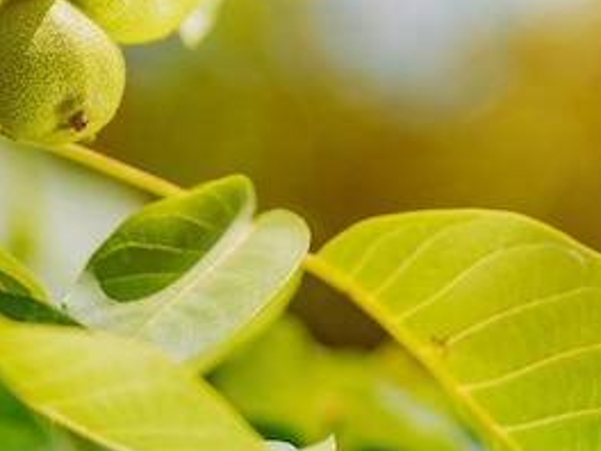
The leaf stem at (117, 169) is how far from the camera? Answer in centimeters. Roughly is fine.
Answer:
55cm
